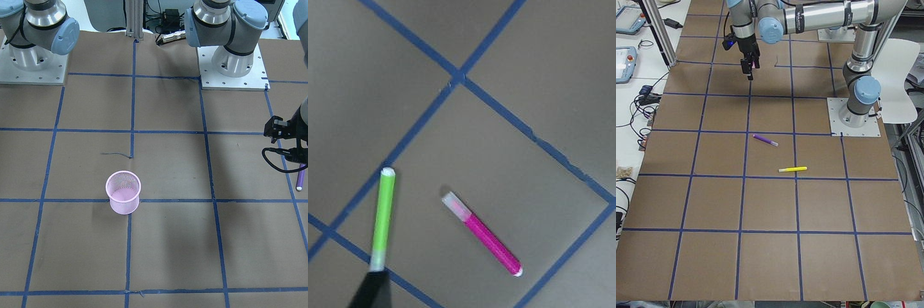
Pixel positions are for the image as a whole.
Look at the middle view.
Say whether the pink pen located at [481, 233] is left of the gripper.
yes
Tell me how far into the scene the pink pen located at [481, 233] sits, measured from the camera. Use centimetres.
The estimated depth of the pink pen located at [481, 233] from the camera is 49.8 cm.
